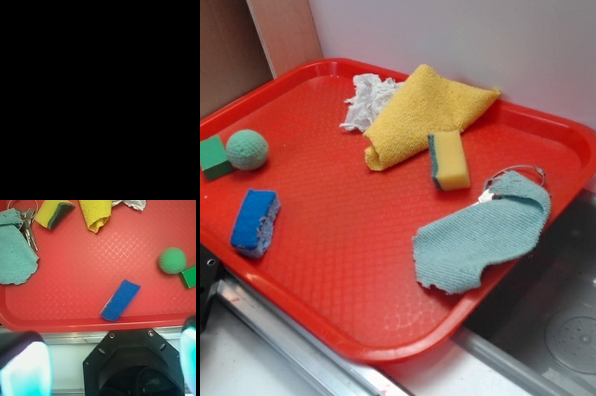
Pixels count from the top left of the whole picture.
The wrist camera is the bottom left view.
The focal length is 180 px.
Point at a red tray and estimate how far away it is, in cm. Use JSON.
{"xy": [88, 303], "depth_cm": 30.1}
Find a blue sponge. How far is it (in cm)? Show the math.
Pixel: (120, 300)
Endpoints: (106, 320), (133, 283)
Size in pixels = √((133 − 106)² + (320 − 283)²) = 46 px
Physical size ≈ 7.1 cm
Distance from the camera = focal length × physical size ÷ size in pixels = 180 × 7.1 ÷ 46 = 27.8 cm
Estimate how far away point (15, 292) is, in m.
0.302
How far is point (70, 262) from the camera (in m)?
0.307
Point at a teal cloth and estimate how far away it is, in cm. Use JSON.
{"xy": [6, 251], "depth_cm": 29.7}
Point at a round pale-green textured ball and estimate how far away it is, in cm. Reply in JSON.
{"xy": [171, 260], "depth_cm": 28.4}
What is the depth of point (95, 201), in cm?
29.9
